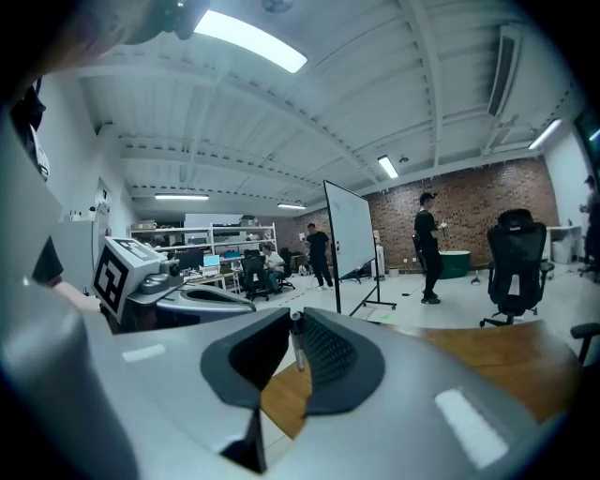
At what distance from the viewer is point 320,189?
455.7 cm

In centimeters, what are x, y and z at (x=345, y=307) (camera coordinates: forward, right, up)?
(232.8, 81.2, -122.3)

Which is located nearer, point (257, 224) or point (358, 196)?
point (358, 196)

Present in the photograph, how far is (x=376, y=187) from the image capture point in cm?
406.0

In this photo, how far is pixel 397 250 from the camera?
3700 mm

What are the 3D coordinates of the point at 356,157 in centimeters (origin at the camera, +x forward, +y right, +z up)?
(283.8, 128.6, 183.3)

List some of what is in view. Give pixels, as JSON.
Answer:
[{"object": "thin pen", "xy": [296, 345]}]

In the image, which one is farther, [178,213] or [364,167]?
[178,213]

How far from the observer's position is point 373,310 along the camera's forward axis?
6.570ft

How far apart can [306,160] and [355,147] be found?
1.108 metres

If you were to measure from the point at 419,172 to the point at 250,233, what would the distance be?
18.895 feet

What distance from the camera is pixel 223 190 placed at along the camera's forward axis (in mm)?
3766

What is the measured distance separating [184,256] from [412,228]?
230.29 inches

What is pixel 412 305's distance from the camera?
1.848m

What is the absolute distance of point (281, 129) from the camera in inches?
74.94

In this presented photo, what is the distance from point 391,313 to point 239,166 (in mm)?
3757

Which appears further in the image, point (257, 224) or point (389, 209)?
point (257, 224)

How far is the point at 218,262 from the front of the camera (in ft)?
9.606
